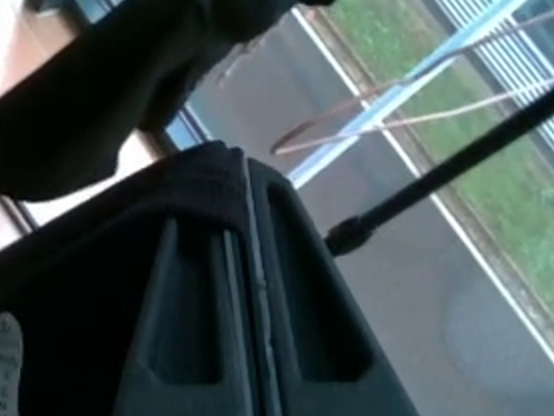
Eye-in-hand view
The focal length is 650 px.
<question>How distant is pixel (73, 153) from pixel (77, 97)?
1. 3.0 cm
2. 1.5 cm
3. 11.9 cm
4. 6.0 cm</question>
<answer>4. 6.0 cm</answer>
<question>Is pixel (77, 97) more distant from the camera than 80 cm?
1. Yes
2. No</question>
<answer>2. No</answer>
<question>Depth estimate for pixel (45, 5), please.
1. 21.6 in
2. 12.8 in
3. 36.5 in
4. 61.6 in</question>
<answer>4. 61.6 in</answer>
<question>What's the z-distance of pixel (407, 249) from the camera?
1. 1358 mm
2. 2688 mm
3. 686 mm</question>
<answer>1. 1358 mm</answer>
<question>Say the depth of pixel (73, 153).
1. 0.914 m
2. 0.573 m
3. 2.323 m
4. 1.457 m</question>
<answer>2. 0.573 m</answer>
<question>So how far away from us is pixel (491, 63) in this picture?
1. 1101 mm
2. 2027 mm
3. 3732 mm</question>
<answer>1. 1101 mm</answer>
